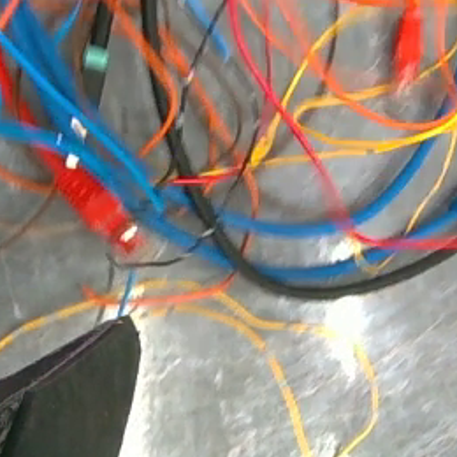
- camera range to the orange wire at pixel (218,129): 0.292 m.
